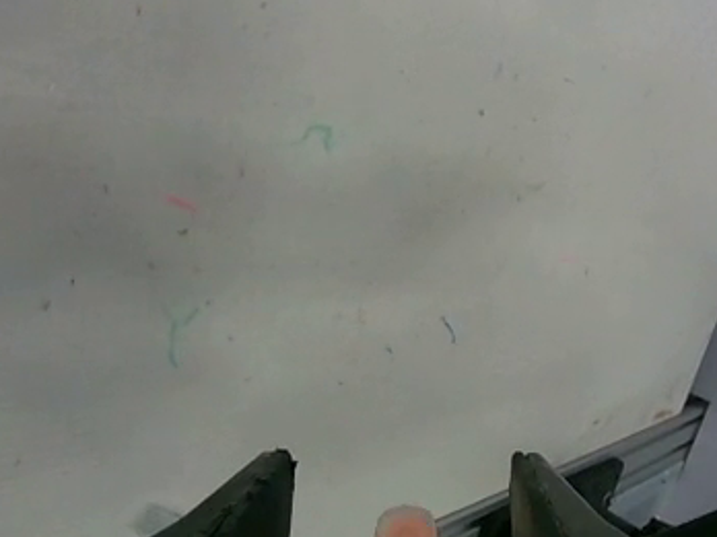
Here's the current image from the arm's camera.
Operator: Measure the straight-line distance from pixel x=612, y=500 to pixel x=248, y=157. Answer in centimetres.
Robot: Approximately 54.5 centimetres
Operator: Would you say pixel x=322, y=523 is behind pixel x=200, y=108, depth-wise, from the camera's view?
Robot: Yes
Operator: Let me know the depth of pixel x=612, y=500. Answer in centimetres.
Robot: Approximately 69.7 centimetres
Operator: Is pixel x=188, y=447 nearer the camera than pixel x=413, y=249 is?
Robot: Yes
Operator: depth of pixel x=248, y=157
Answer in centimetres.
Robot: Approximately 29.4 centimetres
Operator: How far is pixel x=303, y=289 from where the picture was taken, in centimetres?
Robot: Approximately 33.7 centimetres
